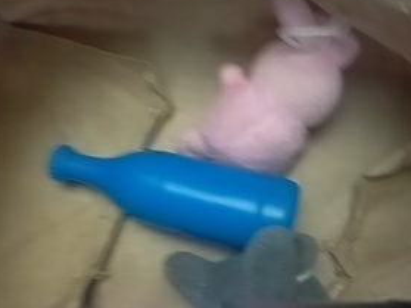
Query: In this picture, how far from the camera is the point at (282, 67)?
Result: 20.1 centimetres.
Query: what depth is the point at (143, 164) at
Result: 21.2 centimetres.
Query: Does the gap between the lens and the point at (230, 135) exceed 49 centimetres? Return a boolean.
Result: False
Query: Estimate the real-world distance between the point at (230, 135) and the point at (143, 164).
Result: 4.0 centimetres.
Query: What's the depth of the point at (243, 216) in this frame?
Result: 20.0 centimetres.
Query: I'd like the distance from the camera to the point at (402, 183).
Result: 22.6 centimetres.
